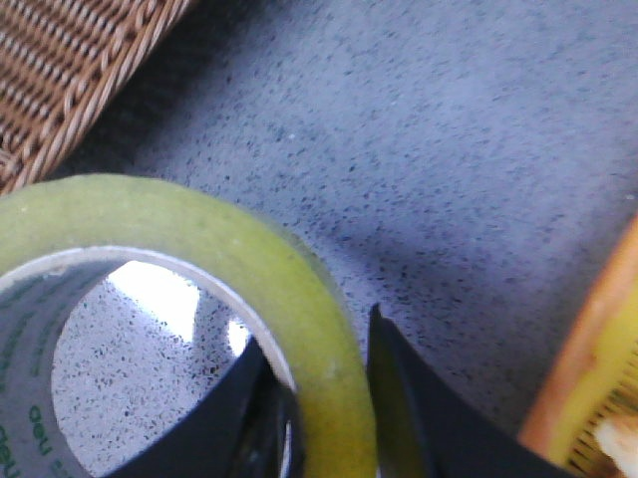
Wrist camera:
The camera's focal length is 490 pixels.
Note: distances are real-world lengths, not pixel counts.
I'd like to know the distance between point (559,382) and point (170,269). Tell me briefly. Around 15.3 centimeters, point to point.
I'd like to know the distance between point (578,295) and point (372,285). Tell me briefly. Around 10.2 centimeters, point to point.
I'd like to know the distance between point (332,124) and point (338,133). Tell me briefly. Around 0.6 centimeters, point to point.
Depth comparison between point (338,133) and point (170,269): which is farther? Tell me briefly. The more distant is point (338,133).
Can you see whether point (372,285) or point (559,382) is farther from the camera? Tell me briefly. That would be point (372,285).
